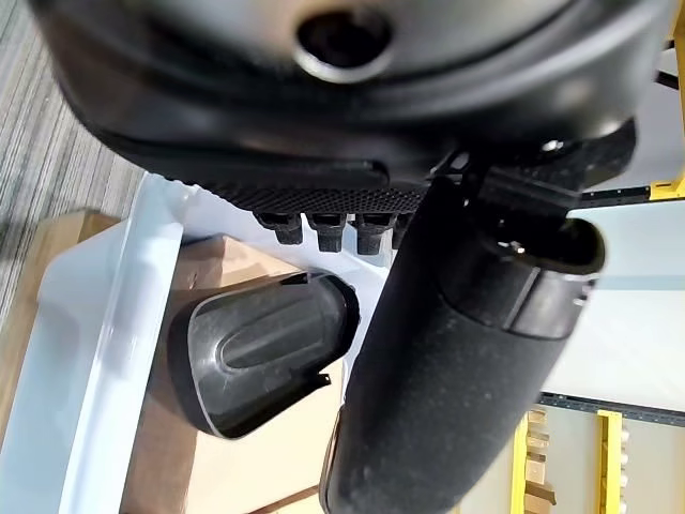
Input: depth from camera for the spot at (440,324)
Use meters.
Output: Estimated at 0.066 m.
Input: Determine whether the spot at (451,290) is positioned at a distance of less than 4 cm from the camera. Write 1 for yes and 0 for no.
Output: 0
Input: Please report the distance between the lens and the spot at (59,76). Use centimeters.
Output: Roughly 4.9 cm.
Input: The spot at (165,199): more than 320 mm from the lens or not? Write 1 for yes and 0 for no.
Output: 0
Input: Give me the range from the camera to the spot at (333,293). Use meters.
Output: It's 0.451 m away.
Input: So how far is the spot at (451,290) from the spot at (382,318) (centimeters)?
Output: About 2.0 cm.
